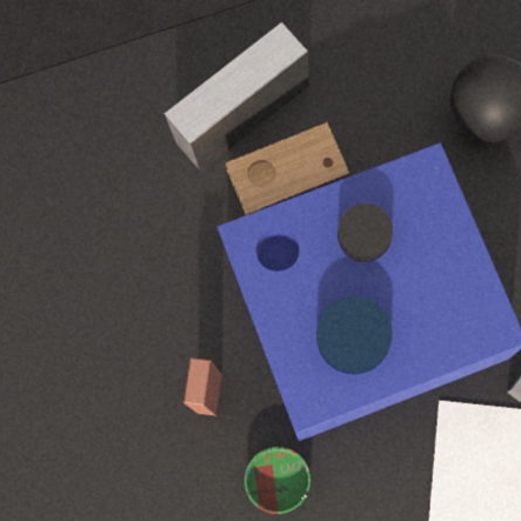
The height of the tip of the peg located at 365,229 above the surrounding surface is 1.5 centimeters.
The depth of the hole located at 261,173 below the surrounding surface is 0.5 centimeters.
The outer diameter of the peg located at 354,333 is 4.5 centimeters.
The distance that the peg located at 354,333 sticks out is 1.5 centimeters.
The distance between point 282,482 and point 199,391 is 9.7 centimeters.
